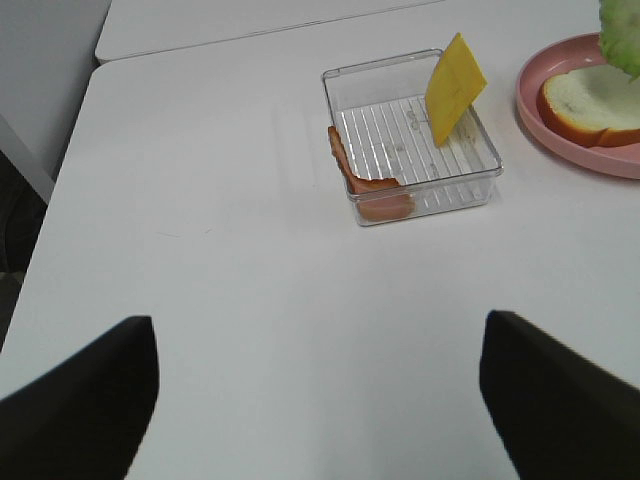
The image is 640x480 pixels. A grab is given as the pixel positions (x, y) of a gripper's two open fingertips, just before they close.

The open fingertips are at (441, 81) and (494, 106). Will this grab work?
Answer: No

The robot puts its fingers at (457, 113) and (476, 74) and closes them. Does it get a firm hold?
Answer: No

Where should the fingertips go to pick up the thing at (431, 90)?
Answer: [[426, 76], [486, 70]]

